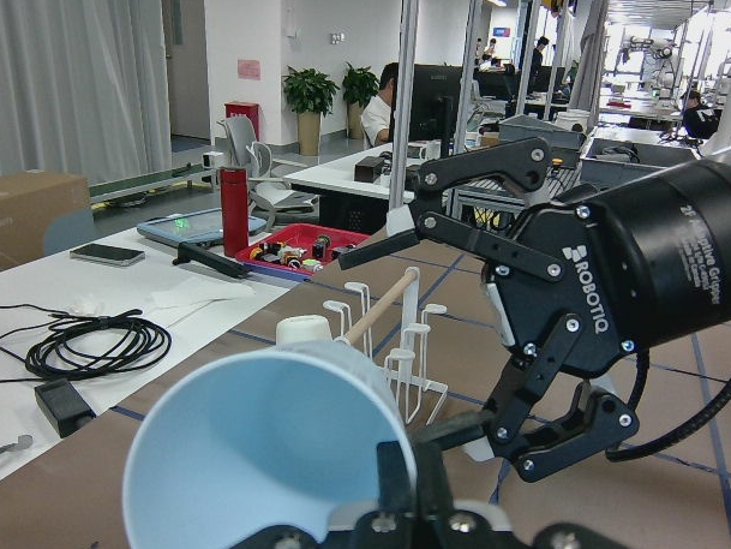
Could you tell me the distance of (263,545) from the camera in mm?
104

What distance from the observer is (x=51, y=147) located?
12.187 ft

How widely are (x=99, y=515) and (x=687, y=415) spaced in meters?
0.74

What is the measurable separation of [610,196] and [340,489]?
0.17 meters

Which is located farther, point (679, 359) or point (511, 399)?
point (679, 359)

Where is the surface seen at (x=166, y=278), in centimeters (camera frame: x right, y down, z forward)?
(-45.1, 0.8, 126.7)

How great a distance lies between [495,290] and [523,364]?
38 mm

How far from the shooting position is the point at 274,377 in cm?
20.3

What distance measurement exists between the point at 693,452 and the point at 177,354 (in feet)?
2.62

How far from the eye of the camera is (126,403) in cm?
71.6

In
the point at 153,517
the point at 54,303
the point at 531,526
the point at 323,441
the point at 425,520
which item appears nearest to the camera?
the point at 425,520

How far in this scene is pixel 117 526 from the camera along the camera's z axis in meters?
0.54

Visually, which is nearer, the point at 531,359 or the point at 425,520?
the point at 425,520

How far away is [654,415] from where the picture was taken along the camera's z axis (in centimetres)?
76.1

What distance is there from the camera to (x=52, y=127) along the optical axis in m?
3.70

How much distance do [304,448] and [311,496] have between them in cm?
1.7

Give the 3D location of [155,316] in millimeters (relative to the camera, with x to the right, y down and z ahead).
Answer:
(-411, 82, 1095)

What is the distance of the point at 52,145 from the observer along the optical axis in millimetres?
3721

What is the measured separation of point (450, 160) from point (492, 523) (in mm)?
168

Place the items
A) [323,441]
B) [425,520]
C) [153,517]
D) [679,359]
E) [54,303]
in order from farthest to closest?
[54,303] → [679,359] → [323,441] → [153,517] → [425,520]

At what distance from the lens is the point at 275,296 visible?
1214 millimetres

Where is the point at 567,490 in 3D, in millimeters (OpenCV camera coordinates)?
(226, 242, 618)

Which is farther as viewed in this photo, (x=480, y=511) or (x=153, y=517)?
(x=153, y=517)
